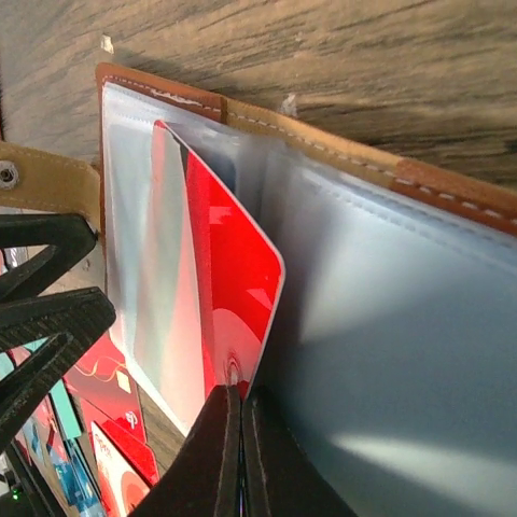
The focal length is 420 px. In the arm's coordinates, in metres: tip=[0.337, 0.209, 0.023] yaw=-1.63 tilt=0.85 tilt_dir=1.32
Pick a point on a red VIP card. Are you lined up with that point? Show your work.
Red VIP card: pixel (239, 266)
Where the gripper would land if it went straight down: (277, 389)
Offset right in the image ≈ 0.006 m, ignoring height (the point only appears left of the landing spot because of the viewpoint)
Offset up in the image ≈ 0.036 m
Image right, in the arm's axes = (cos(yaw), sin(yaw)) = (cos(-1.63), sin(-1.63)) = (-0.059, -0.998)
Image up, in the arm's axes = (-sin(yaw), cos(yaw)) = (0.998, -0.059)
Move = offset right * image right + offset up * image up = 0.006 * (-0.059, -0.998) + 0.036 * (0.998, -0.059) = (0.036, -0.008) m
New position = tip + move = (0.337, 0.209) + (0.036, -0.008) = (0.373, 0.201) m
Distance to move = sqrt(0.036^2 + (-0.008)^2) = 0.037 m
Lined up (within 0.02 m)? 0.037 >= 0.02, so no
